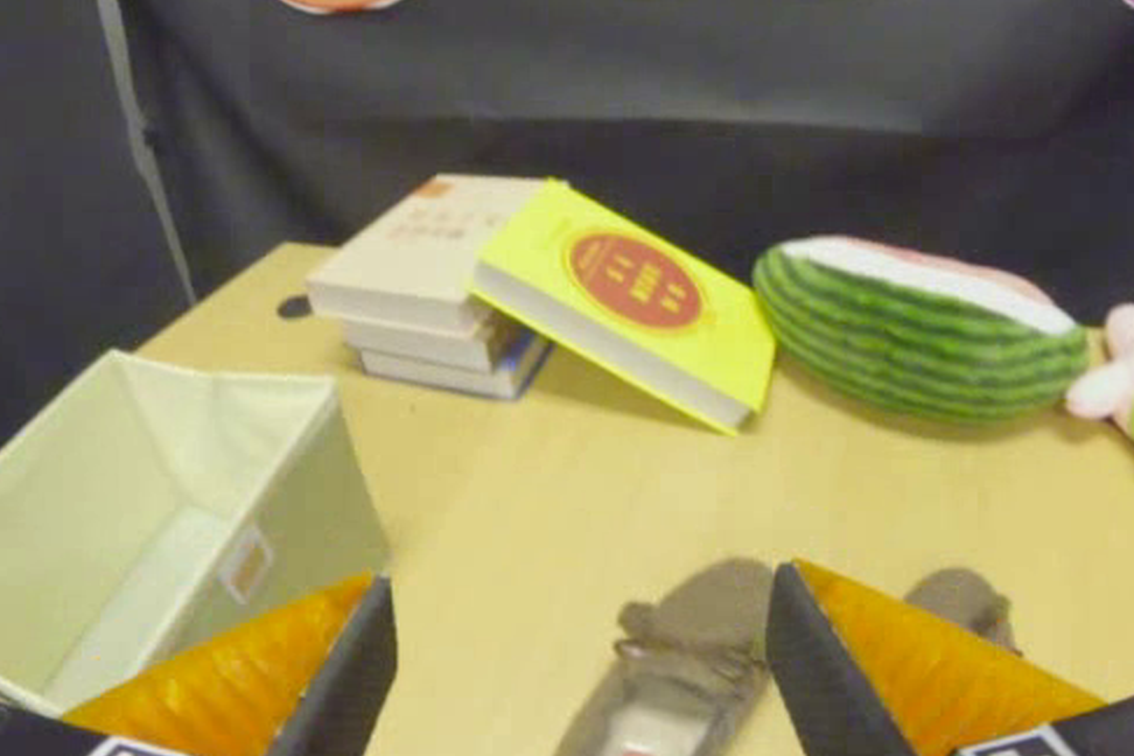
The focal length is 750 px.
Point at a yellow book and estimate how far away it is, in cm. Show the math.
Pixel: (631, 304)
Edge pixels: (498, 230), (769, 377)
Apparent span = √((769 - 498)² + (377 - 230)²) = 308 px
Physical span ≈ 27.1 cm
Distance = focal length · physical span / apparent span = 750 · 27.1 / 308 = 66.0 cm
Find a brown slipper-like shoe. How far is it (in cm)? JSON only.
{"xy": [654, 712], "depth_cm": 33.9}
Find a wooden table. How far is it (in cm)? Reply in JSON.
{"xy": [572, 479], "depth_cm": 57.5}
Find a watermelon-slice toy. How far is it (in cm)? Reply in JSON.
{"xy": [918, 327], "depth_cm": 53.5}
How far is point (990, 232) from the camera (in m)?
0.748
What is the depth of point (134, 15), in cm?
92.3
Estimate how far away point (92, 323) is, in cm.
99.8
